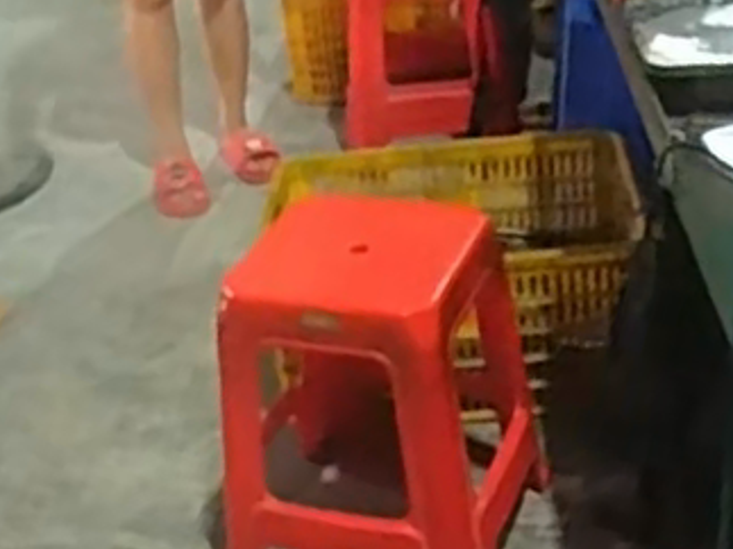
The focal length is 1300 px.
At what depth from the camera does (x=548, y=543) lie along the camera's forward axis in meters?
1.78

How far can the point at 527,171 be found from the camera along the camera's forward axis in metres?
2.27

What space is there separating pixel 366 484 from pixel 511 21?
1.11m

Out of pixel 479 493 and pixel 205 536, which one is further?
pixel 205 536

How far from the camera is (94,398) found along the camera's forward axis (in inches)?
90.38

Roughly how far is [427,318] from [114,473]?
0.79m

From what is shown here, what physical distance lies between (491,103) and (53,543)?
1.31m

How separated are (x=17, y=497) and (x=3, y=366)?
1.396 ft

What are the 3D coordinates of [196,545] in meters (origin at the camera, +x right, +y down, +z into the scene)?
(-0.243, 0.387, 1.846)

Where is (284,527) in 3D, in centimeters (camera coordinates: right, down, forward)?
(-10.6, 32.8, 167.7)

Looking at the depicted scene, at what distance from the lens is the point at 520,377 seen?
1865 millimetres

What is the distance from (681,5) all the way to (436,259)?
41.4 centimetres

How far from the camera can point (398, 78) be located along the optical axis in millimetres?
2821

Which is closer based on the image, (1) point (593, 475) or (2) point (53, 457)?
(1) point (593, 475)

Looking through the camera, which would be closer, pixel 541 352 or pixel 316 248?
pixel 316 248

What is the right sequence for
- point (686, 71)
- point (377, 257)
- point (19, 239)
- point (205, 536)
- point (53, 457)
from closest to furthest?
point (686, 71), point (377, 257), point (205, 536), point (53, 457), point (19, 239)

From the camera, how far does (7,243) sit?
9.017ft

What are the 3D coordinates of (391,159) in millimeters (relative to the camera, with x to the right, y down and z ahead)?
(45, -203, 2337)

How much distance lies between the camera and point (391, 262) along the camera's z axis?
162.3cm

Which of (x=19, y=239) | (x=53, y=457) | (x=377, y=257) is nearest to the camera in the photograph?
(x=377, y=257)

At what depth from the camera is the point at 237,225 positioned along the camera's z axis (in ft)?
8.93

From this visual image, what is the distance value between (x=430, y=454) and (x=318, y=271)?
272mm

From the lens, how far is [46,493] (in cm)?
203.7
